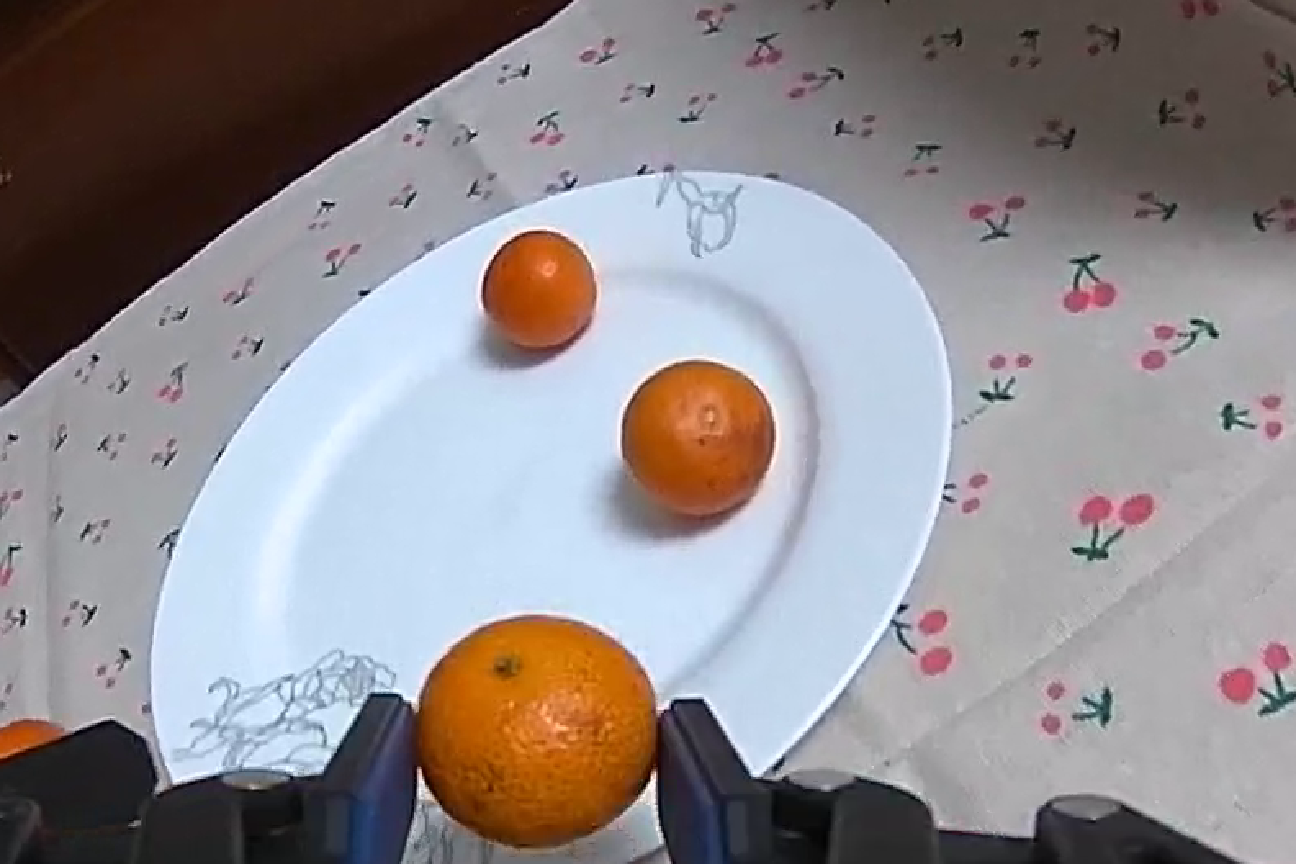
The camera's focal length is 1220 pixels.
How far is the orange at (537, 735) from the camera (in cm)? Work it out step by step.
Real size ≈ 2.8 cm
Edges: (537, 616), (537, 848)
Size in the image = 848 - 616 = 232 px
Distance = focal length × real size / size in the image = 1220 × 2.8 / 232 = 14.7 cm
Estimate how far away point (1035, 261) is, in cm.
26.2
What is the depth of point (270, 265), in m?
0.43
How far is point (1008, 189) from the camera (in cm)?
28.0
